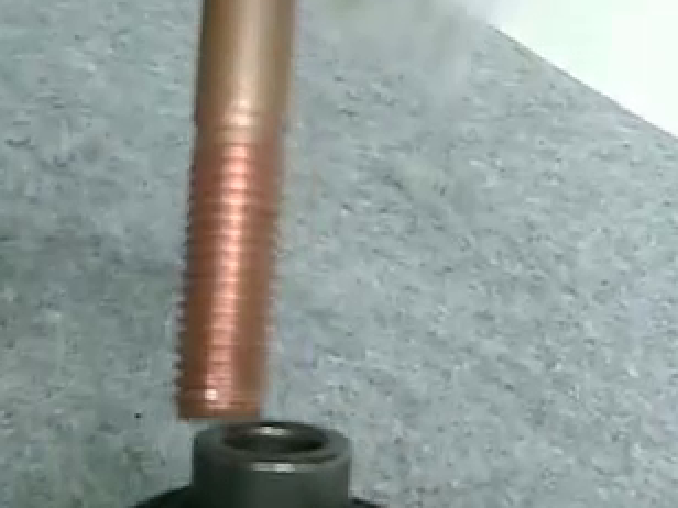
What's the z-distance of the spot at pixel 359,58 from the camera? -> 0.500 m
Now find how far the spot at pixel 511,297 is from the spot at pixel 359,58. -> 0.188 m
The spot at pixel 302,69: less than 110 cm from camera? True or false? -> true
